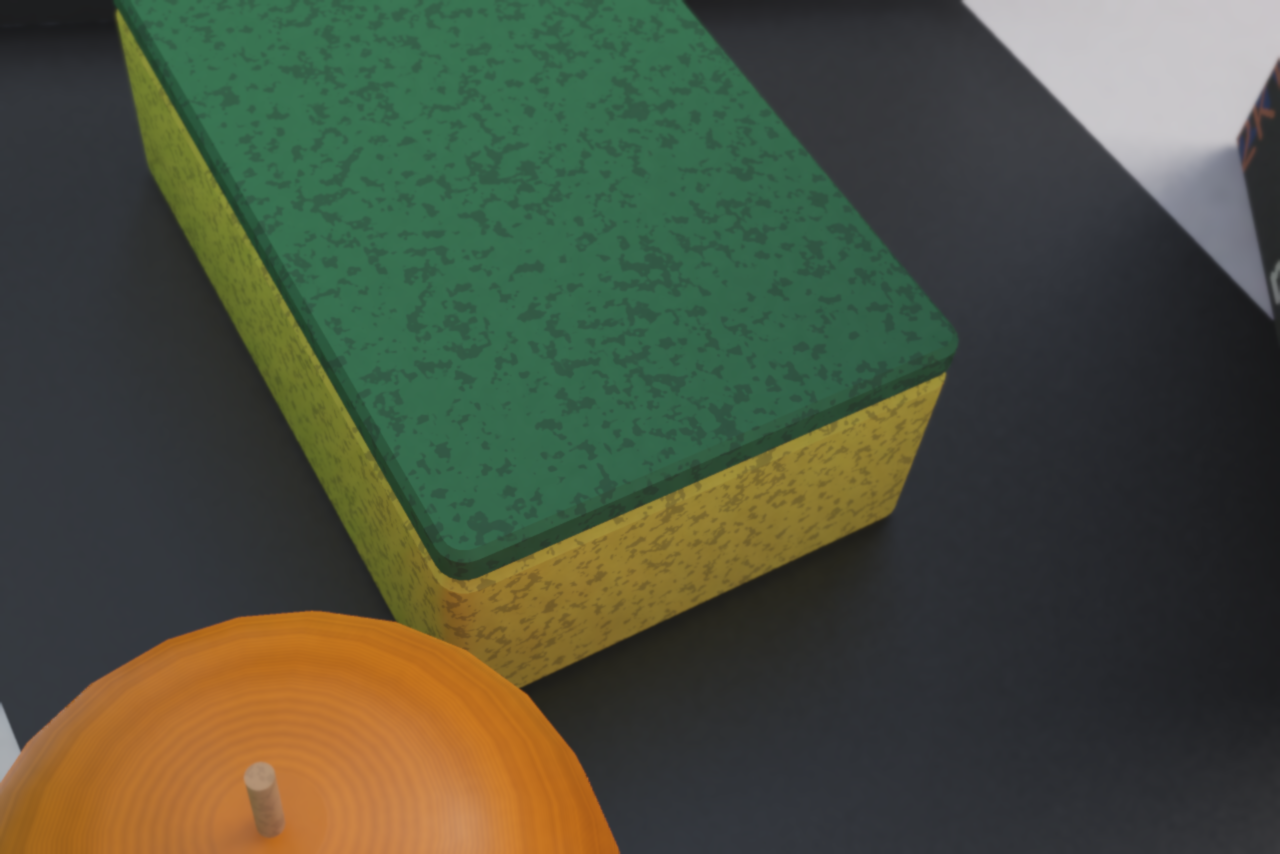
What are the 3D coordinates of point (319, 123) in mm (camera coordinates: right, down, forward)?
(-43, -41, 226)

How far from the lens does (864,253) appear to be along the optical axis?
22.1cm

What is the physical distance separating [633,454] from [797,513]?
1.43 inches

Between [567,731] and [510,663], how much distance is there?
1.4 centimetres

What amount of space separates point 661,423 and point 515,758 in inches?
2.15

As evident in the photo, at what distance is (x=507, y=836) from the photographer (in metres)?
0.15

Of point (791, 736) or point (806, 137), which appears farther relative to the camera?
point (806, 137)

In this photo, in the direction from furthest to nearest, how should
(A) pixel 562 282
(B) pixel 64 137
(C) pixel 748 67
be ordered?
(C) pixel 748 67 > (B) pixel 64 137 > (A) pixel 562 282

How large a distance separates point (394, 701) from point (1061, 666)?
4.43 inches

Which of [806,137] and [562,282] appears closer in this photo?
[562,282]

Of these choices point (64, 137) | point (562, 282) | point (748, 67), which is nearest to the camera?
point (562, 282)

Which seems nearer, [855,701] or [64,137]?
[855,701]

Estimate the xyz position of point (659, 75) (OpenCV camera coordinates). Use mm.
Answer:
(3, -50, 237)

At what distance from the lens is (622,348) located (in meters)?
0.21

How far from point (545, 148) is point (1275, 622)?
124mm

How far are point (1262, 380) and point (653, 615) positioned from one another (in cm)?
11.1

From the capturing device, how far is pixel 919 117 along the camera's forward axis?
0.30 m

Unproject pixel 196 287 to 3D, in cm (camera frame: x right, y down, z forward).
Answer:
(-6.9, -2.2, 26.0)

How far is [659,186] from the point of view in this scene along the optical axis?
8.84 inches

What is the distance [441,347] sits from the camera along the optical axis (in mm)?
205

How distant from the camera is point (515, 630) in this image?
0.684ft

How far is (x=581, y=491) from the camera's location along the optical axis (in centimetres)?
19.5

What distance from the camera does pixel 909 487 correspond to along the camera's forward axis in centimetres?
25.0
